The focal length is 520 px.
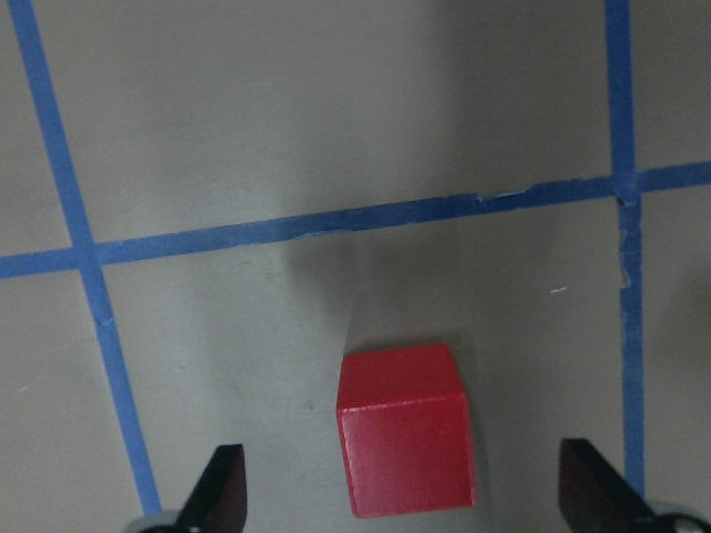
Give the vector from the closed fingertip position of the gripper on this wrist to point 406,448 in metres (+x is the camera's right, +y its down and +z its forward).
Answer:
(0.006, 0.011, 0.035)

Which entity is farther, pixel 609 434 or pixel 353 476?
pixel 609 434

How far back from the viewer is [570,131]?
0.695ft

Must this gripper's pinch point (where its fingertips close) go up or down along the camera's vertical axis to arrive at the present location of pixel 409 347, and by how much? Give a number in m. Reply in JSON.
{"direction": "up", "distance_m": 0.022}

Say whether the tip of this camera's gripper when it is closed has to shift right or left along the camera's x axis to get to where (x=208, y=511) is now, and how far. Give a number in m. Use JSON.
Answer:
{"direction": "left", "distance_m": 0.045}

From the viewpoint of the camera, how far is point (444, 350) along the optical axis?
0.743 ft

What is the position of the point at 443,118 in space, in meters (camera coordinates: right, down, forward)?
(0.035, -0.062, 0.212)

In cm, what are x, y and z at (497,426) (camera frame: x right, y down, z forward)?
(6.6, 7.5, 24.4)

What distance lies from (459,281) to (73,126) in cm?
17.7

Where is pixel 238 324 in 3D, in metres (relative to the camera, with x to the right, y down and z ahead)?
(-0.055, 0.026, 0.235)

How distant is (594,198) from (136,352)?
8.49 inches

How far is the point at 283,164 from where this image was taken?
218 mm

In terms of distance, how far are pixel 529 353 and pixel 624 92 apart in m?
0.117

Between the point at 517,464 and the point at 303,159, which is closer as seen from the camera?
the point at 303,159

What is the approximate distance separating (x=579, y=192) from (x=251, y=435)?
0.611ft

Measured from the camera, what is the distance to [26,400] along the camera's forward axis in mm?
246

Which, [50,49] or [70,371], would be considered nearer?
[50,49]

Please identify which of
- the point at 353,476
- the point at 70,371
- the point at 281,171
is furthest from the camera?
the point at 70,371

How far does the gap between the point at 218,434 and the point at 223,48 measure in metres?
0.175

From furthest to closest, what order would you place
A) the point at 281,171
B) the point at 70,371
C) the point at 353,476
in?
the point at 70,371, the point at 281,171, the point at 353,476

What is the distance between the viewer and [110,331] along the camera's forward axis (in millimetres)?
237

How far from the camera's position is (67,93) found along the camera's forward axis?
8.36 inches

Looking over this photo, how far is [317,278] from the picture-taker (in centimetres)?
22.9

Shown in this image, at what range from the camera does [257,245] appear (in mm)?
226

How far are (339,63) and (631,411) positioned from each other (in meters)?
0.205

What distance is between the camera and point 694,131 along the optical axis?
0.693 feet

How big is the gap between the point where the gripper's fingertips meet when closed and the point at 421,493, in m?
0.050
